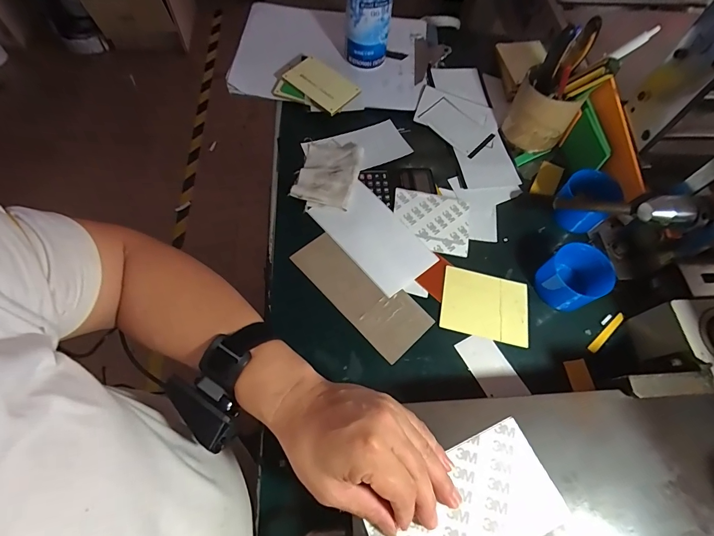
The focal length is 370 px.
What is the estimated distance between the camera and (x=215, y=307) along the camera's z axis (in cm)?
32.6

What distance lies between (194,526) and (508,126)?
57.3 centimetres

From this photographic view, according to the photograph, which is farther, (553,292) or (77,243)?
(553,292)

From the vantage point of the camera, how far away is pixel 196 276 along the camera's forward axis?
337 millimetres

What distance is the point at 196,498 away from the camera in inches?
10.58

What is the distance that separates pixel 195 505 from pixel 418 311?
27.1 cm

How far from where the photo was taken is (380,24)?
507 millimetres

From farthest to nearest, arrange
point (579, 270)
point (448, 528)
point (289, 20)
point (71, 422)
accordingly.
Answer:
point (289, 20)
point (579, 270)
point (448, 528)
point (71, 422)

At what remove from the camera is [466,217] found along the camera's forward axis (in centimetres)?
46.8

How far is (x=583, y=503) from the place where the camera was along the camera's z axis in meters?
0.289

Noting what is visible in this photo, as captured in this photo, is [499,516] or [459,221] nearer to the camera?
[499,516]

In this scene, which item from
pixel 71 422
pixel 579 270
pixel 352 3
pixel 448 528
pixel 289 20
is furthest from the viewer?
pixel 289 20

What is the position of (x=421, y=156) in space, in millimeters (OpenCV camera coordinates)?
(89, -153, 506)

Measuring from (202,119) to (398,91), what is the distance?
4.935 feet

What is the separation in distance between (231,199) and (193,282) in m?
1.263

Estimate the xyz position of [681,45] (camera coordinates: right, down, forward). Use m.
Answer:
(0.333, -0.228, 0.377)

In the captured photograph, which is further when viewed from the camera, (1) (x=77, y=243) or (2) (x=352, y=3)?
(2) (x=352, y=3)

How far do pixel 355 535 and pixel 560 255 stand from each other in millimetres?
343

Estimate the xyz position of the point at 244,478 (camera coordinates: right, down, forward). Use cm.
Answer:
(-10.5, 19.5, 34.2)

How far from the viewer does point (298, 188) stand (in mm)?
460

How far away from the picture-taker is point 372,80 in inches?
22.14

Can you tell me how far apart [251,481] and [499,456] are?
224 millimetres

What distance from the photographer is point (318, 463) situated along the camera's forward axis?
0.254m
